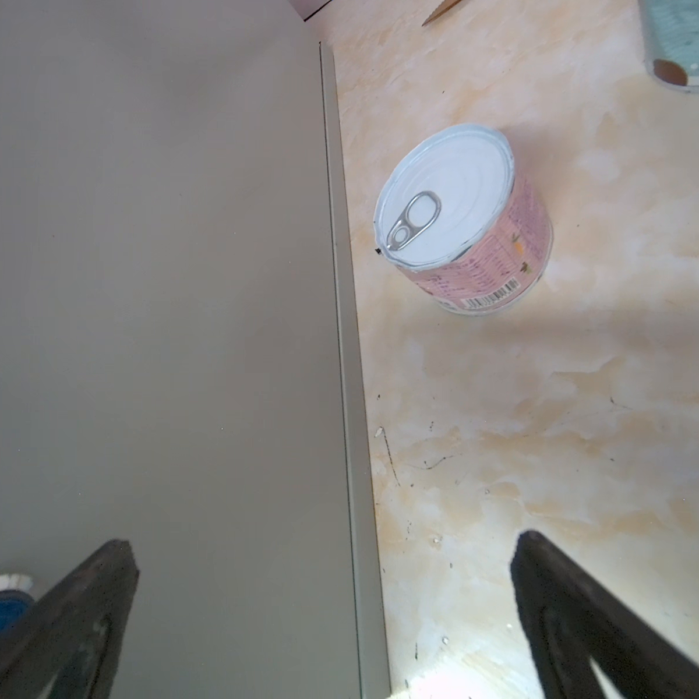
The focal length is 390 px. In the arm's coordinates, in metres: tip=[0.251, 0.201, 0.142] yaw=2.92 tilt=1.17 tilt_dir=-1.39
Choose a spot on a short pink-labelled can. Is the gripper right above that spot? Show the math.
Short pink-labelled can: pixel (455, 222)
Going straight down, the gripper lands at: (510, 565)
Error right in the picture: about 0.031 m, ignoring height (the point only appears left of the landing spot because of the viewpoint)
Error up in the picture: about 0.130 m
Picture right, in the arm's axes = (cos(yaw), sin(yaw)) = (cos(2.92), sin(2.92)) = (-0.976, 0.220)
Picture up, in the arm's axes = (-sin(yaw), cos(yaw)) = (-0.220, -0.976)
Move = error right * picture right + error up * picture up = 0.031 * (-0.976, 0.220) + 0.130 * (-0.220, -0.976) = (-0.059, -0.120) m
Target = tip + move = (0.251, 0.201) + (-0.059, -0.120) = (0.192, 0.081) m
Distance to move = sqrt((-0.059)^2 + (-0.120)^2) = 0.134 m
Lined up (within 0.02 m)? 0.134 >= 0.02, so no
